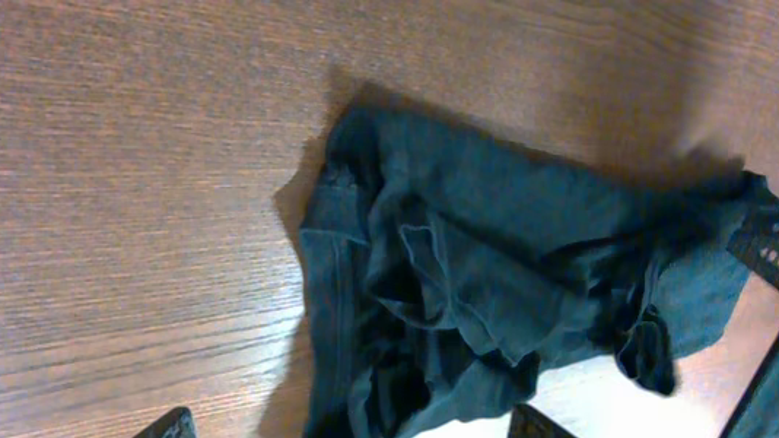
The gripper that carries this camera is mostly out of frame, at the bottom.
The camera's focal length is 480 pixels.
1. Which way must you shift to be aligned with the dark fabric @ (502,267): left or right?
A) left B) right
B
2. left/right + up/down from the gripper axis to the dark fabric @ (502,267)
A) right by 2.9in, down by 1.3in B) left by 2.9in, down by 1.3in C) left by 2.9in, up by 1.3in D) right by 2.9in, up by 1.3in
A
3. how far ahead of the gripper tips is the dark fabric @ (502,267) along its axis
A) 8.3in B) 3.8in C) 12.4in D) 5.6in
D
